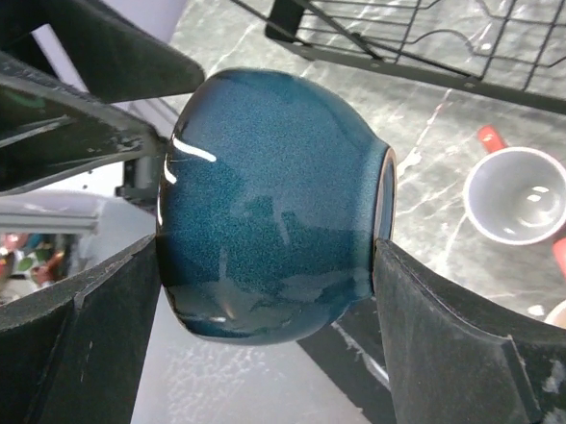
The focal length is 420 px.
Query: With the gripper opened to 0.035 m, will the small glossy teal bowl fit between the fingers?
A: Yes
B: No
Result: B: No
Query: how far away is the mug at [518, 188] from the camera in this shot
A: 0.71 m
B: 0.35 m
C: 0.08 m
D: 0.17 m
Result: B: 0.35 m
Query: Find the depth of the small glossy teal bowl.
A: 0.09 m
B: 0.13 m
Result: B: 0.13 m
